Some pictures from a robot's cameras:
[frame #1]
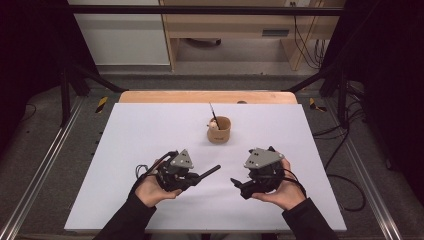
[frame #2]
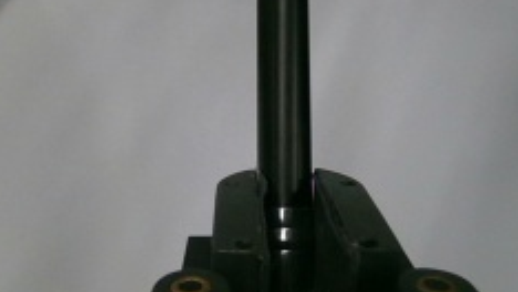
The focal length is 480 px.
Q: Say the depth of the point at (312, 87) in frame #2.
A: About 22.8 centimetres
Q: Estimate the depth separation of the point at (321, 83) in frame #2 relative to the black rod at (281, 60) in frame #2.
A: About 13.8 centimetres
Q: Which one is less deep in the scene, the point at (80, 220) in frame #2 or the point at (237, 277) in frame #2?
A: The point at (237, 277) in frame #2
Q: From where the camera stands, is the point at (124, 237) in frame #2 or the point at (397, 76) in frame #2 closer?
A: The point at (124, 237) in frame #2
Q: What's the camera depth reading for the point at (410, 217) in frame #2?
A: About 20.3 centimetres
